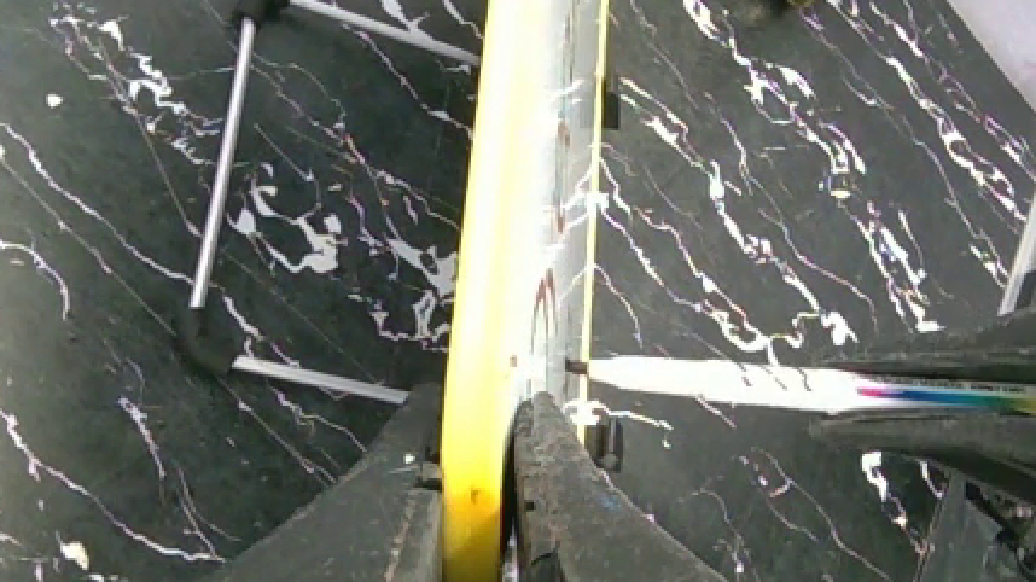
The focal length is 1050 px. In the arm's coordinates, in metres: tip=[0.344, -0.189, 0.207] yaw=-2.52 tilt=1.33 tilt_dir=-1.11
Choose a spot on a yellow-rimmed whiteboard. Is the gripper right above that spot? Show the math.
Yellow-rimmed whiteboard: at (532, 179)
Going straight down, the gripper lands at: (102, 569)
Gap right in the picture ~ -0.011 m, ignoring height (the point only appears right of the landing spot because of the viewpoint)
Gap up in the picture ~ 0.020 m
Picture right, in the arm's axes = (cos(yaw), sin(yaw)) = (cos(-2.52), sin(-2.52)) = (-0.813, -0.582)
Picture up, in the arm's axes = (-sin(yaw), cos(yaw)) = (0.582, -0.813)
Move = gap right * picture right + gap up * picture up = -0.011 * (-0.813, -0.582) + 0.020 * (0.582, -0.813) = (0.021, -0.010) m
Goal = tip + move = (0.344, -0.189) + (0.021, -0.010) = (0.365, -0.199) m
Distance to move = sqrt(0.021**2 + (-0.010)**2) = 0.023 m
Lined up (within 0.02 m)? 0.023 >= 0.02, so no
